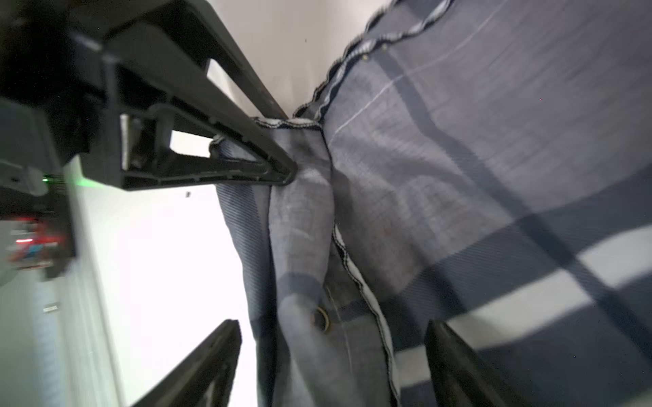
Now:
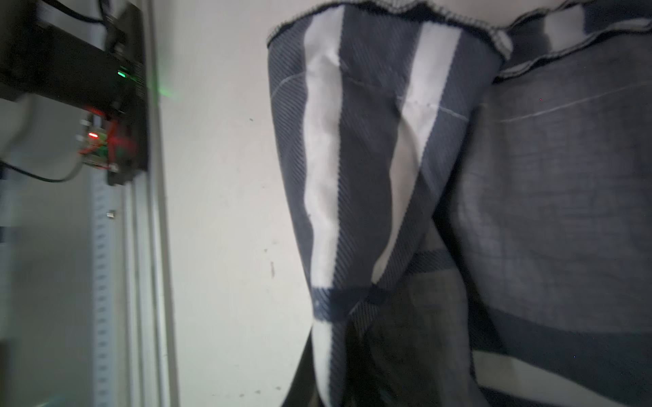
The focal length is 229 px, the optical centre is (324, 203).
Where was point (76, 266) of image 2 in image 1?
[27, 373]
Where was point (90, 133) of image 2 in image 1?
[18, 240]
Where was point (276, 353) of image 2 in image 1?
hidden
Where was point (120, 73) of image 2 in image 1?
[41, 180]
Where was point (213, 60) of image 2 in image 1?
hidden
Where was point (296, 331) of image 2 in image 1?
hidden
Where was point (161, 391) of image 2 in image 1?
out of view
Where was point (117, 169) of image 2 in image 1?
[49, 264]
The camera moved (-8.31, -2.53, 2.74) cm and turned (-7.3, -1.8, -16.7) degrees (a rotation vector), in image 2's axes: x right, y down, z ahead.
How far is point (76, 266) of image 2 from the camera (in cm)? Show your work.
Match in image 1: (27, 373)
Lens distortion: small, but non-square pixels can throw off triangulation
Depth by eye ≈ 27.0 cm
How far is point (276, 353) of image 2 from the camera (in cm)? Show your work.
Match in image 1: hidden, so can't triangulate
Depth by eye ≈ 14.8 cm
